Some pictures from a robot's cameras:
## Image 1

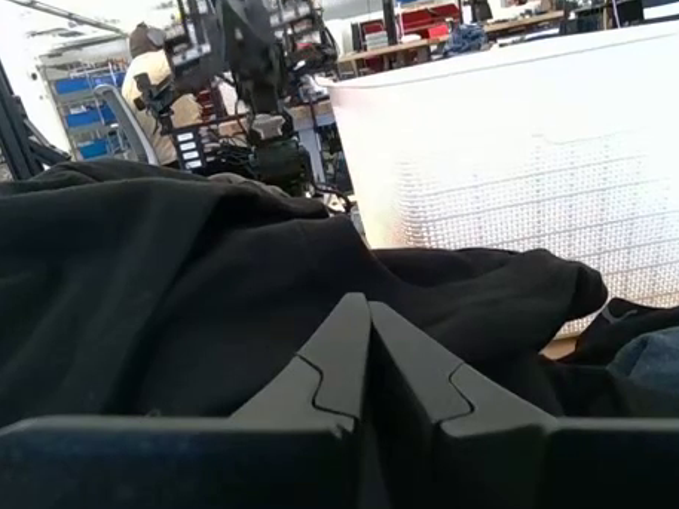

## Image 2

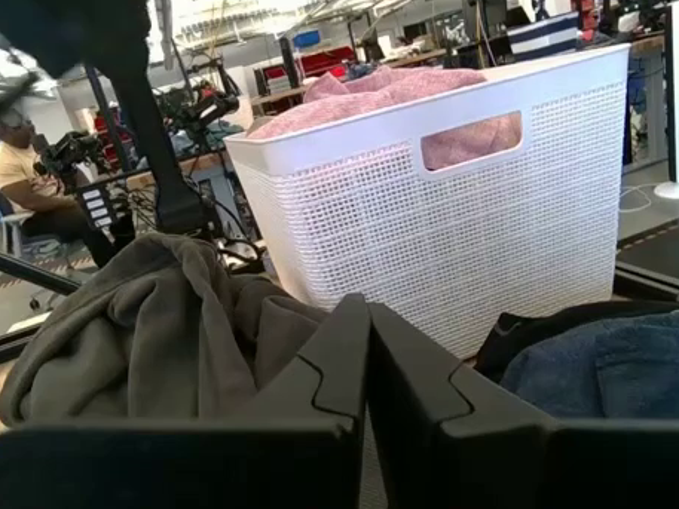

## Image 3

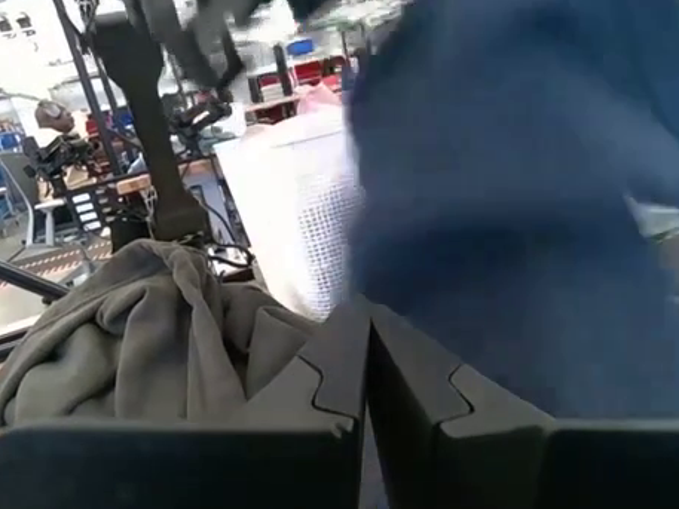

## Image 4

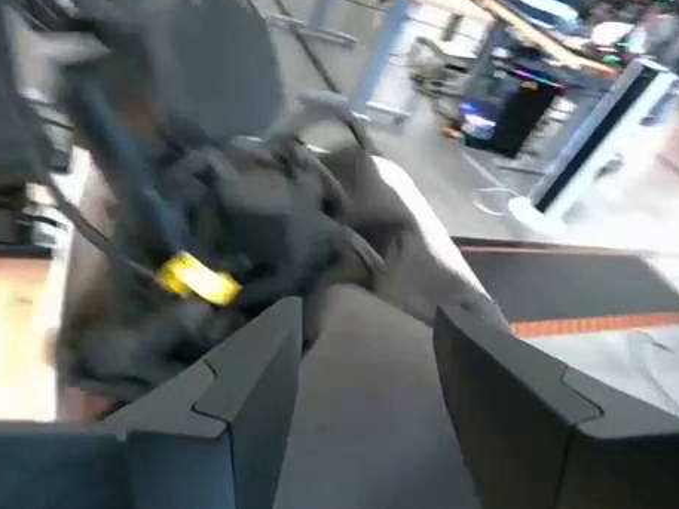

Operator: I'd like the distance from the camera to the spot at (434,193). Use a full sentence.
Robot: The spot at (434,193) sits 279.4 cm from the camera.
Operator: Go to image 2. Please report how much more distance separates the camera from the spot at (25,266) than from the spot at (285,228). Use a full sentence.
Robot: From the camera, the spot at (25,266) is more distant than the spot at (285,228) by 33.4 cm.
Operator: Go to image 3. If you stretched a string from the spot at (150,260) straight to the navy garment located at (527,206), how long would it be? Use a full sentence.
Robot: distance from the spot at (150,260) to the navy garment located at (527,206) is roughly 31.1 cm
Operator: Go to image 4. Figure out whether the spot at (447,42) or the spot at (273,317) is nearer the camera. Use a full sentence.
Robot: Between the spot at (447,42) and the spot at (273,317), the nearer to the camera turns out to be the spot at (273,317).
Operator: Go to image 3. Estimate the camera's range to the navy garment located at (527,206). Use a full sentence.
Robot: The navy garment located at (527,206) is at a depth of 15.9 cm.
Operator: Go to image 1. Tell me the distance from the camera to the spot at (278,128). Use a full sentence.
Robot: The estimated depth of the spot at (278,128) from the camera is 72.8 cm.
